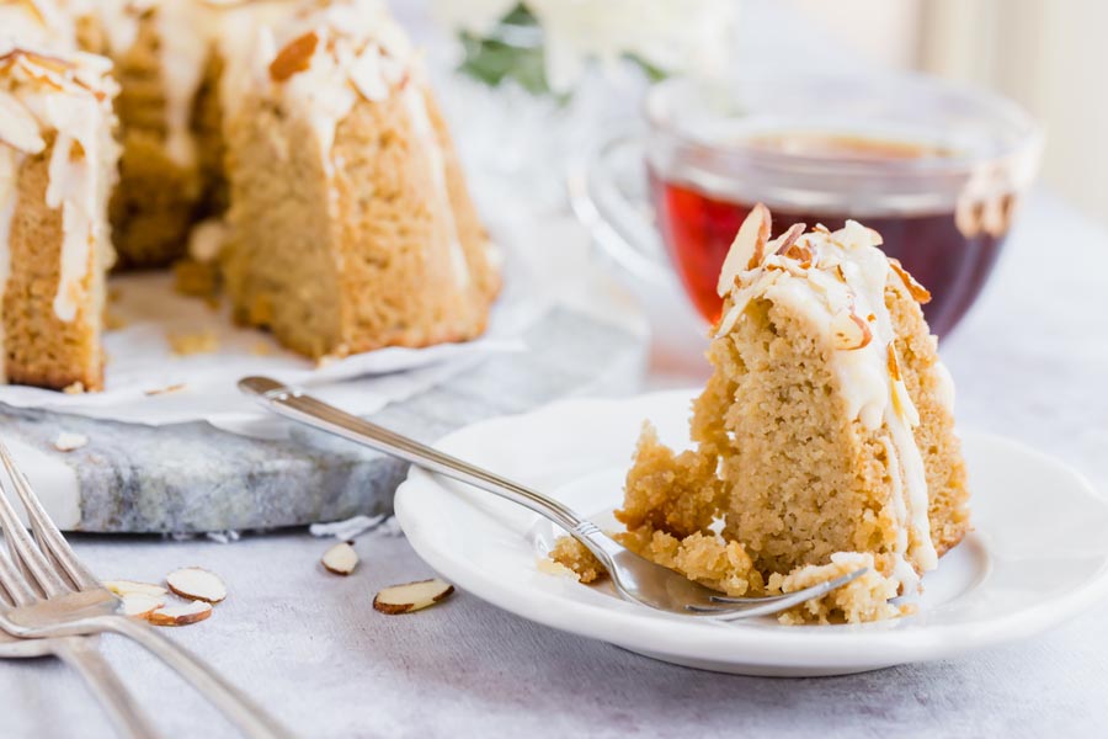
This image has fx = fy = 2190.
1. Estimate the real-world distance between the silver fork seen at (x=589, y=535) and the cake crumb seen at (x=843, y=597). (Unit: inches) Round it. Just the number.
2
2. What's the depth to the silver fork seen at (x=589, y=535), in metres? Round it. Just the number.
0.47
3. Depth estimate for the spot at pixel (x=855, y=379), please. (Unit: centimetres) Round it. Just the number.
45
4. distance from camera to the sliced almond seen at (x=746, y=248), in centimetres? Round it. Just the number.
47
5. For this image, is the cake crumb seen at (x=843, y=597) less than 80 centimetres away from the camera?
Yep.
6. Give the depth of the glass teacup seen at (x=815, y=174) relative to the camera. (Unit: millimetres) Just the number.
584
